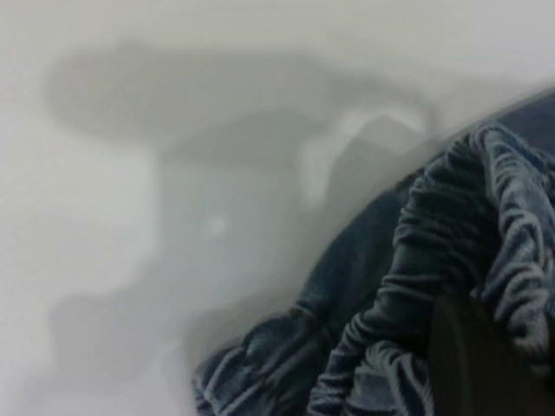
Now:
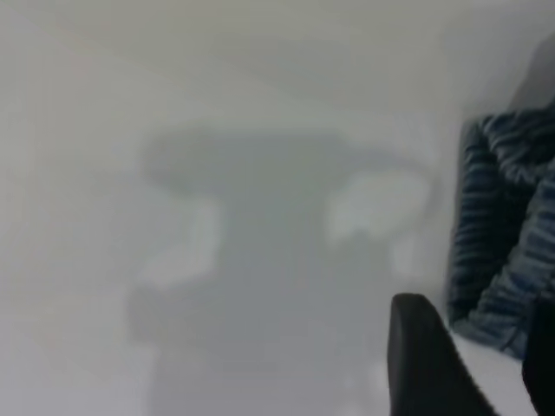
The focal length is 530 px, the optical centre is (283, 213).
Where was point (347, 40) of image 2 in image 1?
out of view
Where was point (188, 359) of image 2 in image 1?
out of view
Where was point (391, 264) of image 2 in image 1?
out of view
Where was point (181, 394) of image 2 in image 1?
out of view
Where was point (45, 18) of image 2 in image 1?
out of view
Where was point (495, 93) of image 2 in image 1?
[220, 264]
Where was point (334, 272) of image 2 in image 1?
out of view
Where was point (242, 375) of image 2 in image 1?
out of view
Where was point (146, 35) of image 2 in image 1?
out of view
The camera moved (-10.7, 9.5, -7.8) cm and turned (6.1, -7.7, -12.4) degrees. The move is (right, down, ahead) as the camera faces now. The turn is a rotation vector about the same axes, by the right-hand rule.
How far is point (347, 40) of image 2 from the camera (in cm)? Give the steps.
Match in image 1: out of view, so can't triangulate
Estimated depth ≈ 25.7 cm
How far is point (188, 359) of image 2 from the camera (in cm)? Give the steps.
Match in image 1: out of view, so can't triangulate
Estimated depth ≈ 25.3 cm
